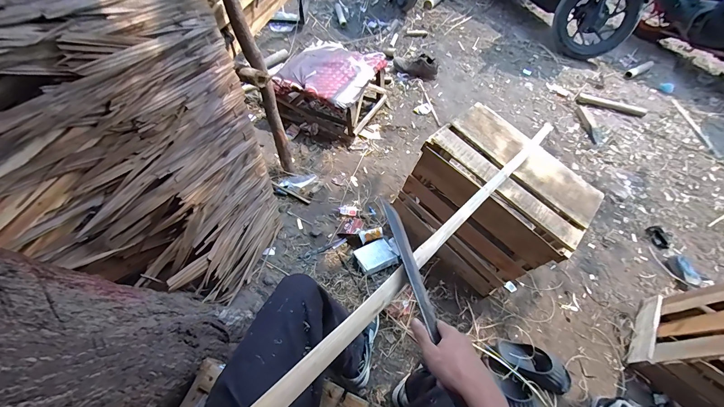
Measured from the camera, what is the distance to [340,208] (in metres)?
1.332

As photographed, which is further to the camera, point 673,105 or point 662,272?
point 673,105

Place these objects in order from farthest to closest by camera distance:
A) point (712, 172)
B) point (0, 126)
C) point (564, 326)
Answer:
point (712, 172)
point (564, 326)
point (0, 126)

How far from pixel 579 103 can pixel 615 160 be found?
16.09 inches

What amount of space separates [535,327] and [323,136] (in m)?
1.238

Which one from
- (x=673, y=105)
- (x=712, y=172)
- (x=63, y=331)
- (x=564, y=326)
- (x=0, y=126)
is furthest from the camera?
(x=673, y=105)

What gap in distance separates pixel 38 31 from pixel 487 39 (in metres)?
2.231

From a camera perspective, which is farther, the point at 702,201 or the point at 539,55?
the point at 539,55

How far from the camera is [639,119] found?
1.776 metres

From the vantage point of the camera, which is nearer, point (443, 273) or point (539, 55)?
point (443, 273)

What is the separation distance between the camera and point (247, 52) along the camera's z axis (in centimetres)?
95.7

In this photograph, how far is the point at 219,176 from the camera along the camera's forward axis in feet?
3.000

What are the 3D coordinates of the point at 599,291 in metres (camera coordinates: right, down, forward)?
(0.944, 0.351, 1.231)

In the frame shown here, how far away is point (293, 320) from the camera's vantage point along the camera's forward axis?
0.544m

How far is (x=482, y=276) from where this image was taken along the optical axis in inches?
45.15

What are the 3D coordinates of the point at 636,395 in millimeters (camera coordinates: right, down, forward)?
(908, 636, 1024)

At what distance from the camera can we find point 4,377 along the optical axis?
0.264 meters

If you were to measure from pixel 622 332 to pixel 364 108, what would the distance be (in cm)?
153.8

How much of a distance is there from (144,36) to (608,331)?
66.72 inches

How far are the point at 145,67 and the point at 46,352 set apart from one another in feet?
2.083

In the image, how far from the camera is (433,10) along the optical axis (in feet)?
7.250

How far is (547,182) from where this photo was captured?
3.138 feet

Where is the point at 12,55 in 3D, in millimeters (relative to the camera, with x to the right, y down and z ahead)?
(-609, -258, 539)
